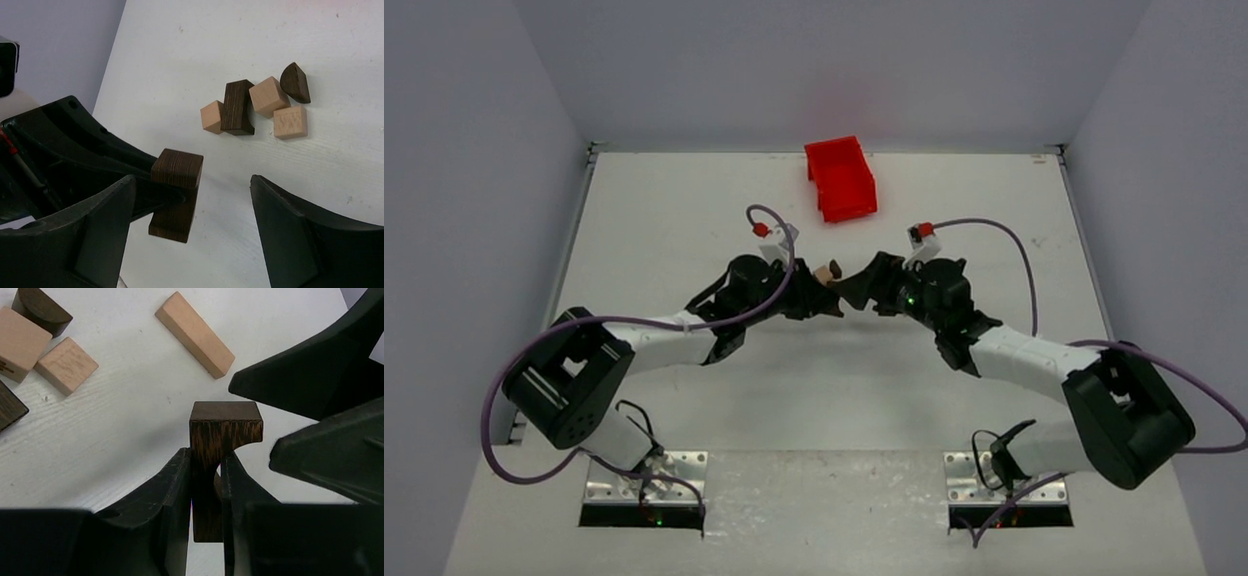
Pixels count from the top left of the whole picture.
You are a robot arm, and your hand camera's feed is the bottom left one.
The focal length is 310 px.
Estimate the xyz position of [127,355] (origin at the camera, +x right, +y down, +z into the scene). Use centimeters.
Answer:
(-5.6, -6.8, 27.6)

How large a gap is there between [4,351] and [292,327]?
384mm

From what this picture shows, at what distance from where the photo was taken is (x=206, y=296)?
0.348 metres

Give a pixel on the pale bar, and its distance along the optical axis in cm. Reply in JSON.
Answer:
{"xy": [196, 335], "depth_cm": 30.9}

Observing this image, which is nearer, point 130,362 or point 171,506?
point 171,506

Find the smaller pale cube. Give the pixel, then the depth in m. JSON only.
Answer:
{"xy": [66, 365], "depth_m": 0.223}

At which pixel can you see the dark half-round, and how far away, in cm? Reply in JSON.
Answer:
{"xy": [40, 307], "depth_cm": 20.4}

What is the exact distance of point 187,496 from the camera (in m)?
0.133

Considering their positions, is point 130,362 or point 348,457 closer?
point 348,457

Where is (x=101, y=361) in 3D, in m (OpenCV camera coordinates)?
(-0.074, -0.059, 0.261)

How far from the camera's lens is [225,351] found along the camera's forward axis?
328 millimetres

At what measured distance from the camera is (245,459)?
1.122 feet

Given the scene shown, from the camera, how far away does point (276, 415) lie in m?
0.386

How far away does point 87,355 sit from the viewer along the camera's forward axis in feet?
0.764

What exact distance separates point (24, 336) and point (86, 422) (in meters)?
0.074

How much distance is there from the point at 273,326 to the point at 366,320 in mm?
281

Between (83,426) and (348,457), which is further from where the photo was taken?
(83,426)

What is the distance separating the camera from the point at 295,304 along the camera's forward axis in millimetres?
464

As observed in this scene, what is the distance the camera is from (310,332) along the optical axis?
0.477m

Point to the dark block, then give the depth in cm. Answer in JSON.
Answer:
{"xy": [224, 426], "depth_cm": 12.5}

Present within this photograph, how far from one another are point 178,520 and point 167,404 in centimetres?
19.7
